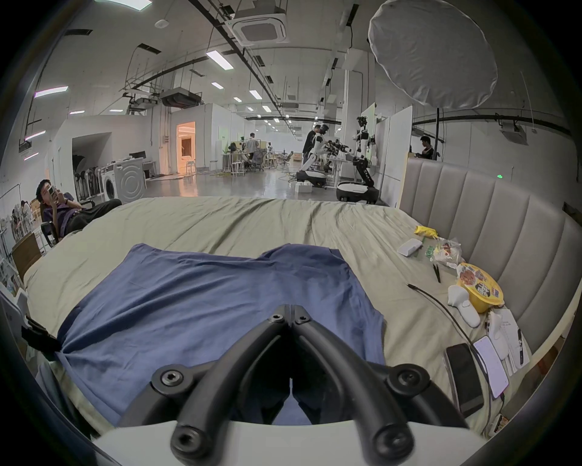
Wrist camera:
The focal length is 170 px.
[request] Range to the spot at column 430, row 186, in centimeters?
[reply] 66.3 cm
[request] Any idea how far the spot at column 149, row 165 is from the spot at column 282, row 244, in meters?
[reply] 7.895 m
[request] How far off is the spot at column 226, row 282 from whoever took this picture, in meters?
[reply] 0.354 m
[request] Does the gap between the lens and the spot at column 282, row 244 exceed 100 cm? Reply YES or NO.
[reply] NO
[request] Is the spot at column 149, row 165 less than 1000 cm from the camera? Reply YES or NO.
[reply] YES
